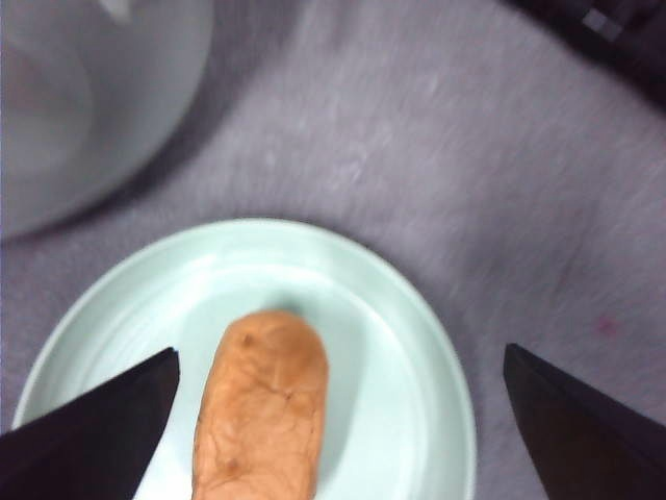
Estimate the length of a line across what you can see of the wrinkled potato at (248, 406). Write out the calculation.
Real span ≈ 4.8 cm
Opposite edges: (202, 402), (324, 413)
Span in the image = √((324 - 202)² + (413 - 402)²) = 122 px
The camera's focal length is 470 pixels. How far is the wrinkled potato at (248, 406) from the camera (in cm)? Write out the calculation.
Depth = focal length · real span / span in the image = 470 · 4.8 / 122 = 18.5 cm
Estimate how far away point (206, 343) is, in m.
0.236
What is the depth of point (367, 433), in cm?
22.6
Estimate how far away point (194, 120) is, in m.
0.277
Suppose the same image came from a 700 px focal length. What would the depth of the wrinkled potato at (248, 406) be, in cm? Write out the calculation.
Depth = focal length · real span / span in the image = 700 · 4.8 / 122 = 27.5 cm
